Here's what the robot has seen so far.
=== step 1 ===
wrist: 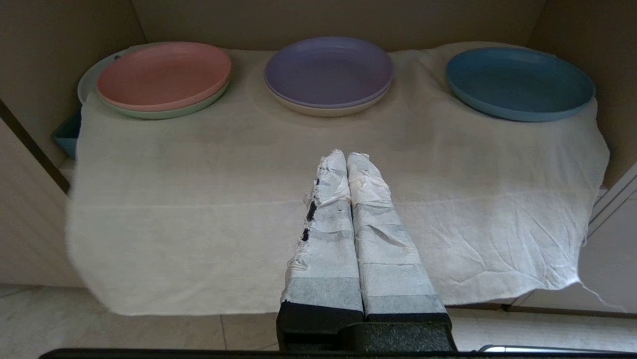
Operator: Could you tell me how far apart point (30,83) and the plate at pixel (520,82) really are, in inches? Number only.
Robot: 26.6
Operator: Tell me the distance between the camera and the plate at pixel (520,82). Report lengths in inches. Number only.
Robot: 19.4
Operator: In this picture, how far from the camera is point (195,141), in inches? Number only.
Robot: 16.2
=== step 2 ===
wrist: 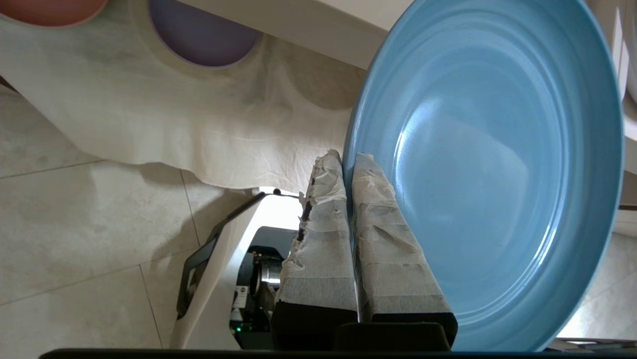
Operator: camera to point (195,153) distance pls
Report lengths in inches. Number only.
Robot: 25.7
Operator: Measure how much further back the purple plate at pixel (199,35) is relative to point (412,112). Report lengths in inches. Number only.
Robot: 16.4
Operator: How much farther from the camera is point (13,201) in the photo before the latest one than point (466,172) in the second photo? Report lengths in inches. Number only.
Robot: 11.1
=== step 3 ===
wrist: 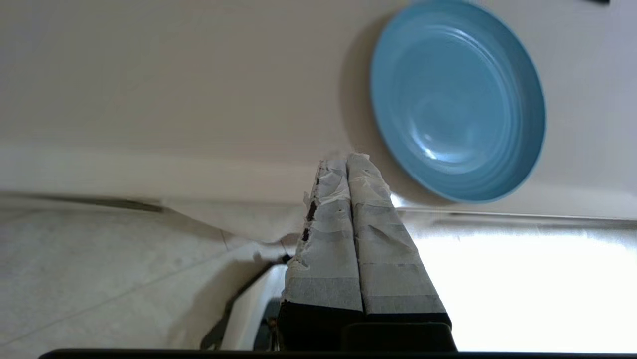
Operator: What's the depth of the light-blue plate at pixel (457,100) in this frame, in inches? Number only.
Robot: 12.5
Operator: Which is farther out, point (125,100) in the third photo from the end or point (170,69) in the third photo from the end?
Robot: point (170,69) in the third photo from the end
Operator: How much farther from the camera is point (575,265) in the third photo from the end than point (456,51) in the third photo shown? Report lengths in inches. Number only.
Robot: 4.1
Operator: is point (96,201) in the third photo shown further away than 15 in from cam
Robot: no
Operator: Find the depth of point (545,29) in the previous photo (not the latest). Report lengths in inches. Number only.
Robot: 6.6
